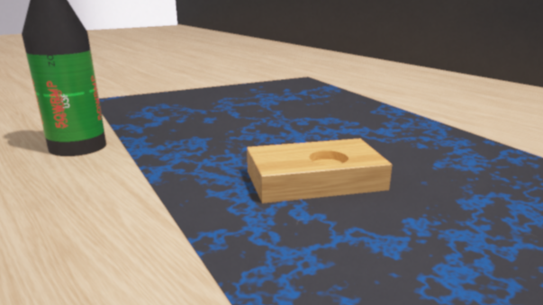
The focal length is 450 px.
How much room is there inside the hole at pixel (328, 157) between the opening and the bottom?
0.008 metres
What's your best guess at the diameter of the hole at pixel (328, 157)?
0.032 metres
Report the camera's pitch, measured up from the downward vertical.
70 deg
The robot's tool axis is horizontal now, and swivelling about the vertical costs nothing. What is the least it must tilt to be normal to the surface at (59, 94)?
0 deg
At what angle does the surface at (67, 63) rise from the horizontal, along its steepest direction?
90 deg
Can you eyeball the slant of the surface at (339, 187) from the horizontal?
90 deg
